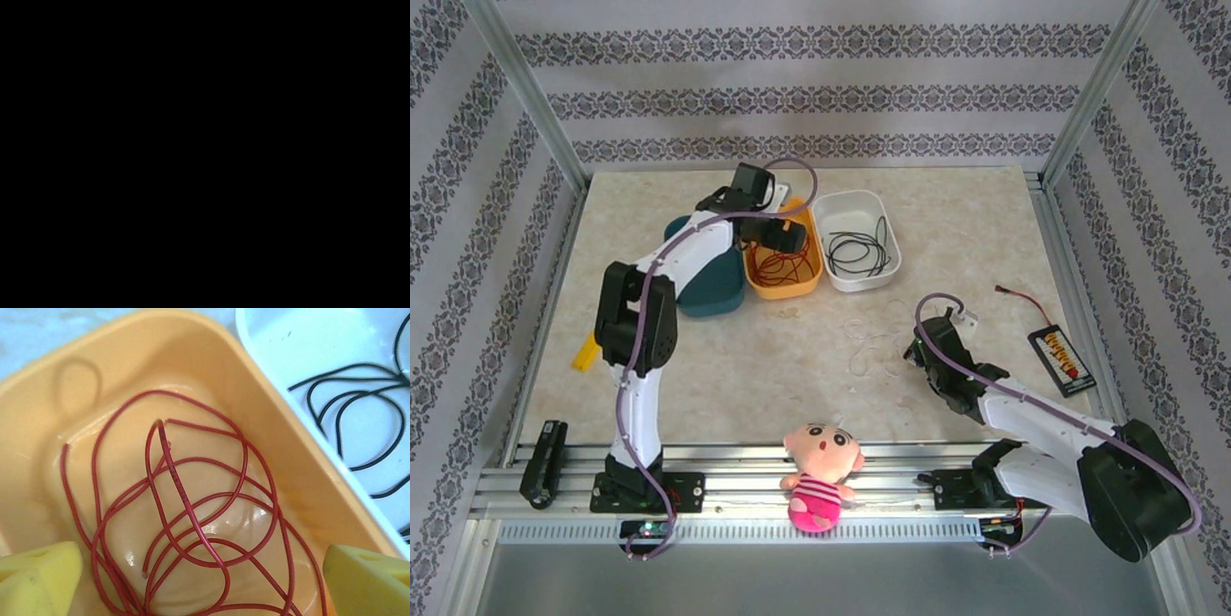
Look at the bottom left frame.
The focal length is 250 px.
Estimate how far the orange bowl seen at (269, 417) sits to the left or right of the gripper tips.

For the orange bowl seen at (269, 417): 4.0 centimetres right.

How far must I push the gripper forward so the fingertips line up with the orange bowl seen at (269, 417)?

Roughly 8.0 centimetres.

